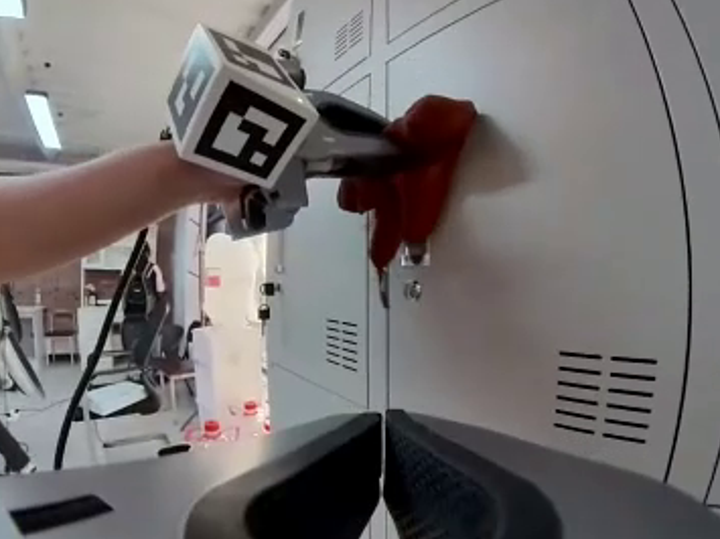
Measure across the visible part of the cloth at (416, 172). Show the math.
Actual size ≈ 14.6 cm
Opposite edges: (373, 225), (472, 104)
Apparent size = sqrt((472 - 373)^2 + (225 - 104)^2) = 156 px
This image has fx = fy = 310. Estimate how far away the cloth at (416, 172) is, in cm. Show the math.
Distance = focal length * actual size / apparent size = 310 * 14.6 / 156 = 29.0 cm
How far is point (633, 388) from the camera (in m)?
0.161
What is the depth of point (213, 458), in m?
0.067
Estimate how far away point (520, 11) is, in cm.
22.0
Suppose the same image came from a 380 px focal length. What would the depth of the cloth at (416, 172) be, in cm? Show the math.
Distance = focal length * actual size / apparent size = 380 * 14.6 / 156 = 35.6 cm
